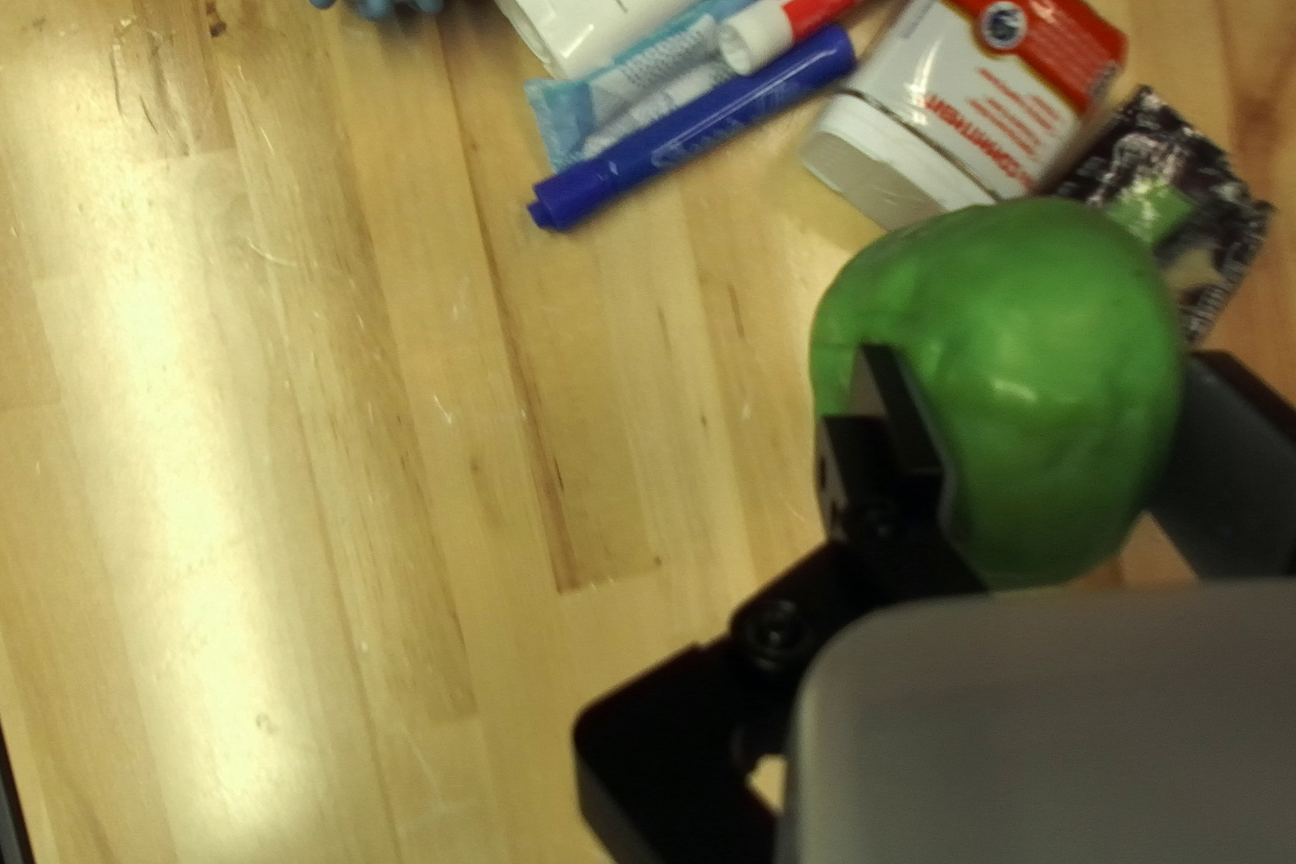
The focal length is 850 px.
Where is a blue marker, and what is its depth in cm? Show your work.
Location: (758, 94)
Edge pixels: (532, 216), (851, 44)
Apparent size = √((851 − 532)² + (216 − 44)²) = 362 px
Physical size ≈ 12.0 cm
Distance = focal length × physical size / apparent size = 850 × 12.0 / 362 = 28.2 cm
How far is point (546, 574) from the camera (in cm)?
29.7
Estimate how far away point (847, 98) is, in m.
0.259
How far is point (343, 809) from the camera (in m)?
0.292
